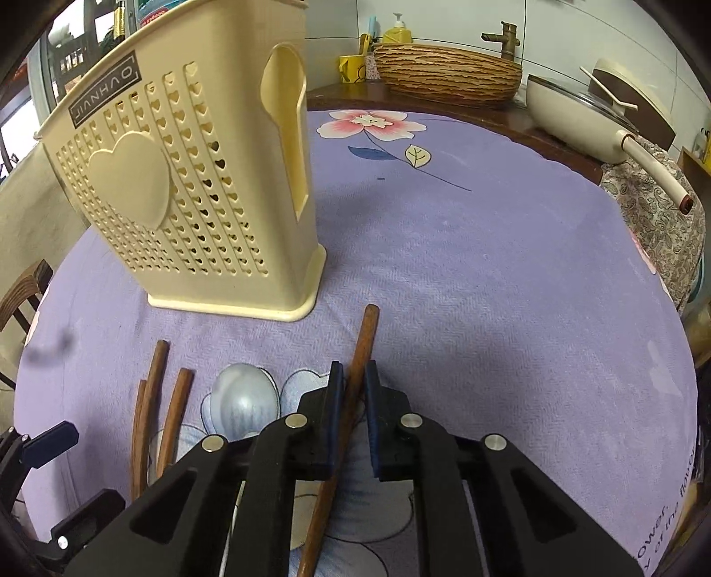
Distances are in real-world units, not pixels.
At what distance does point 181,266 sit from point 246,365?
0.064m

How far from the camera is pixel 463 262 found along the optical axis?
16.8cm

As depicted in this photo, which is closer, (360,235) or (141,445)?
(141,445)

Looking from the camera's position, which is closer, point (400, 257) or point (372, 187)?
point (400, 257)

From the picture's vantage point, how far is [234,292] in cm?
13.9

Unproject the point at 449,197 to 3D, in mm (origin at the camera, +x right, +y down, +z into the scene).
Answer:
(82, -89, 215)

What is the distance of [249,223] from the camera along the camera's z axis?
9.8 centimetres

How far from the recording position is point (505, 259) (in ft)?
0.548

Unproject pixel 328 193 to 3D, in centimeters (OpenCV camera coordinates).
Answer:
(-2.4, -9.4, 22.7)

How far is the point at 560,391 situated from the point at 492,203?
16.7 cm

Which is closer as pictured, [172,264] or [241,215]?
[241,215]

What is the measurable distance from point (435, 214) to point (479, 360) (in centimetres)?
12.3

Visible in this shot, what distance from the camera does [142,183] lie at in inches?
3.07

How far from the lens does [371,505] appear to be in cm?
9.1

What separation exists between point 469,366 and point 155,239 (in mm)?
170

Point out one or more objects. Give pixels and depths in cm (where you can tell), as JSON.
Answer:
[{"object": "woven basket", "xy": [444, 73], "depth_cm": 39.5}, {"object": "purple flowered cloth", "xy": [489, 266], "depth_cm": 16.4}, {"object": "wooden chair", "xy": [22, 297]}, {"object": "long handle", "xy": [655, 170]}]

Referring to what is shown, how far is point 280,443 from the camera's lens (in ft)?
0.217

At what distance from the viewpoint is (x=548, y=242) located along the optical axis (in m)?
0.174
